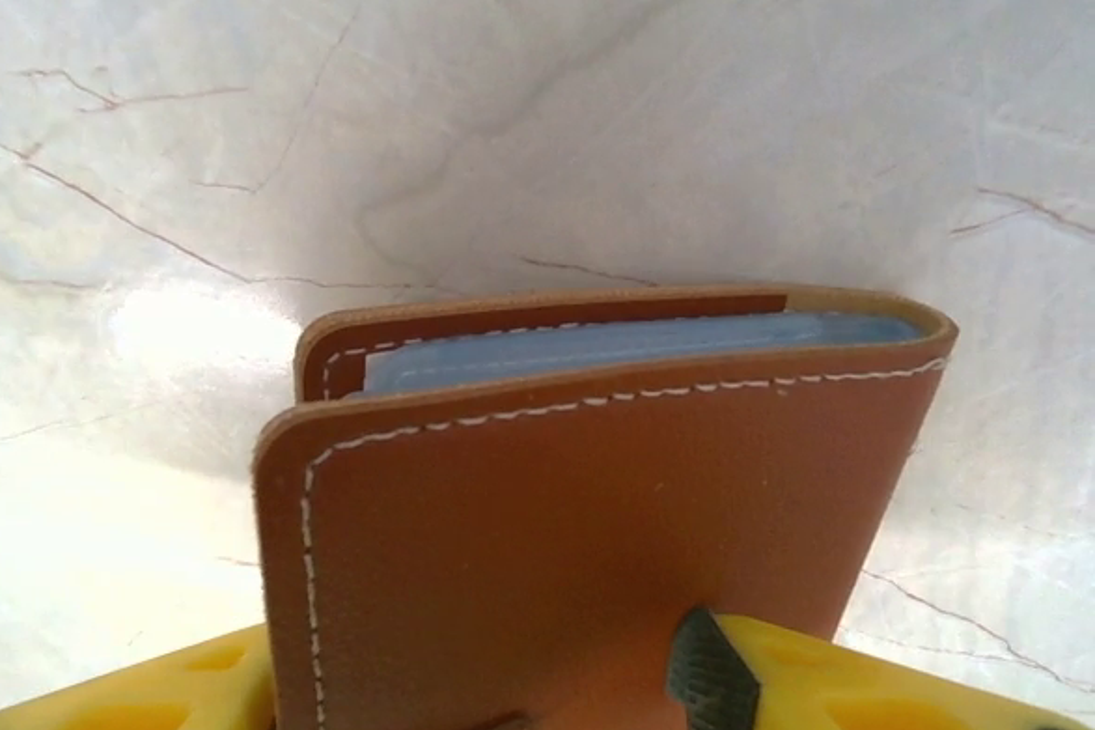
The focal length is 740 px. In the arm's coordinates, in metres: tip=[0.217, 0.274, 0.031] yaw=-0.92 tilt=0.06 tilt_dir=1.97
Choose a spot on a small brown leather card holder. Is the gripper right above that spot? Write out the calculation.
Small brown leather card holder: pixel (592, 527)
Spot straight below the gripper: (501, 656)
Gap right in the picture ≈ 0.010 m
Gap up in the picture ≈ 0.026 m
Picture right, in the arm's axes = (cos(yaw), sin(yaw)) = (cos(-0.92), sin(-0.92)) = (0.606, -0.796)
Picture up, in the arm's axes = (-sin(yaw), cos(yaw)) = (0.796, 0.606)
Move = gap right × picture right + gap up × picture up = 0.010 × (0.606, -0.796) + 0.026 × (0.796, 0.606) = (0.027, 0.008) m
Target = tip + move = (0.217, 0.274) + (0.027, 0.008) = (0.244, 0.282) m
Length of the move = √(0.027² + 0.008²) = 0.028 m
Lined up (within 0.02 m)? 0.028 ≥ 0.02, so no
